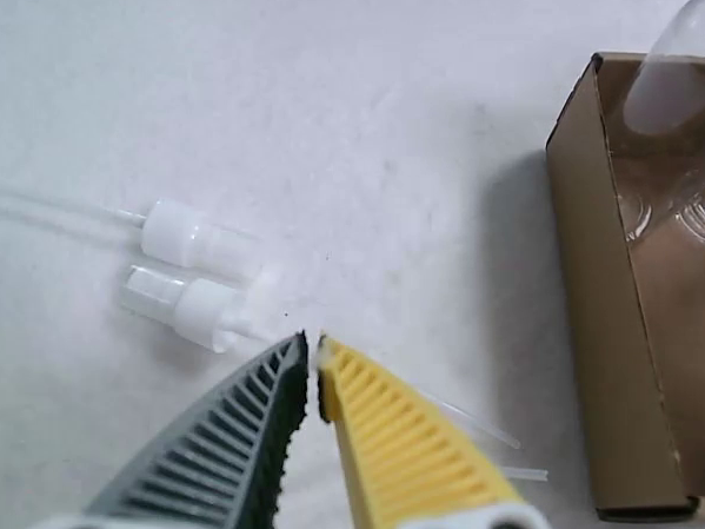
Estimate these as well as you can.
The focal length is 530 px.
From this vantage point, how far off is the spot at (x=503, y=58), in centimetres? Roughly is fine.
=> Somewhere near 32 centimetres.
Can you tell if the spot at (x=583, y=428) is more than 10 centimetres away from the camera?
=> yes
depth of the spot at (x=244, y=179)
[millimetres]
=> Approximately 278 millimetres.
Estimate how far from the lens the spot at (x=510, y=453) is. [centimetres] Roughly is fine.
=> I'd estimate 22 centimetres.
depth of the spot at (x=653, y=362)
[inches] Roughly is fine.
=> Estimated at 7 inches.
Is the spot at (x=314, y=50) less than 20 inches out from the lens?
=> yes
